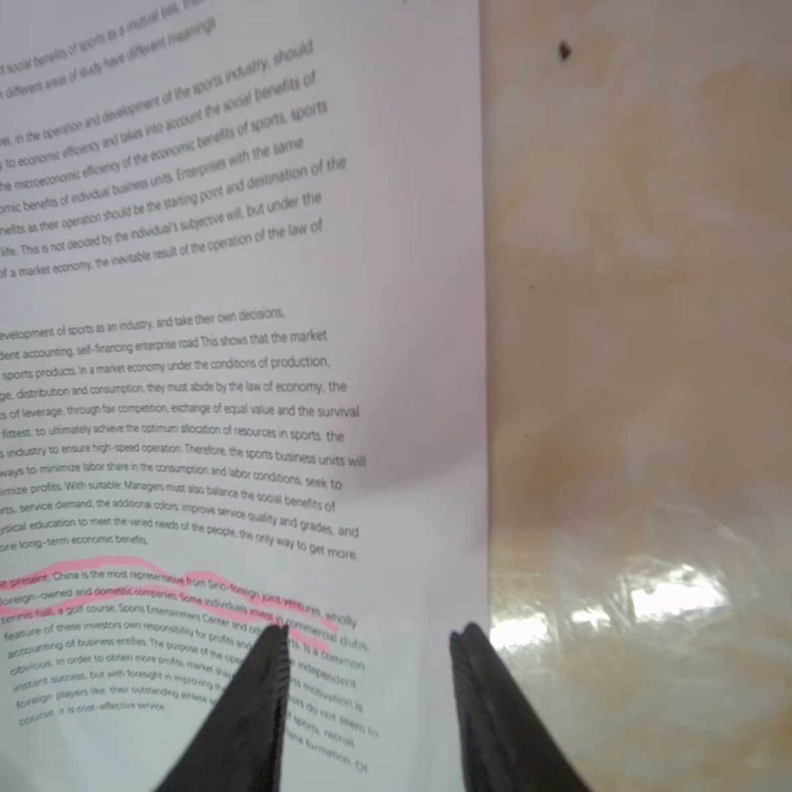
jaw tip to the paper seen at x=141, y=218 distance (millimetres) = 128
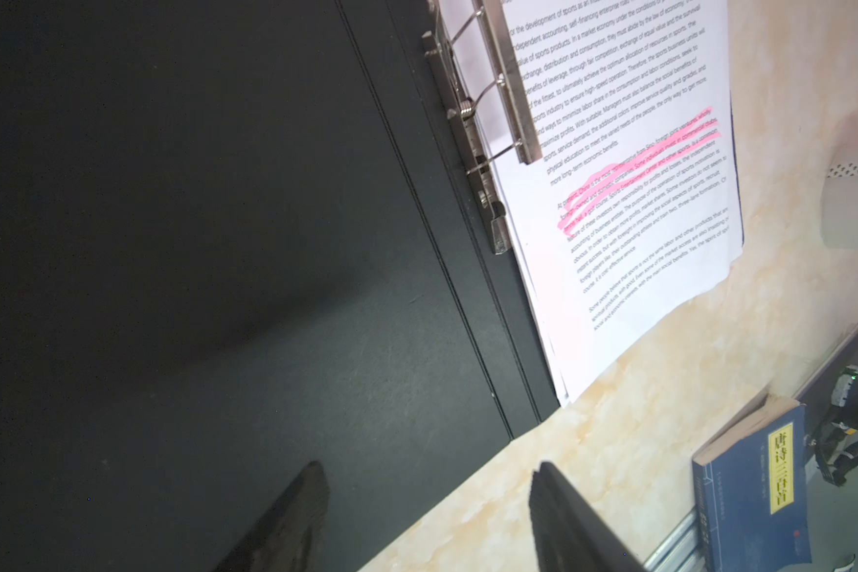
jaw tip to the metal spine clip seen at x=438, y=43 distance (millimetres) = 163
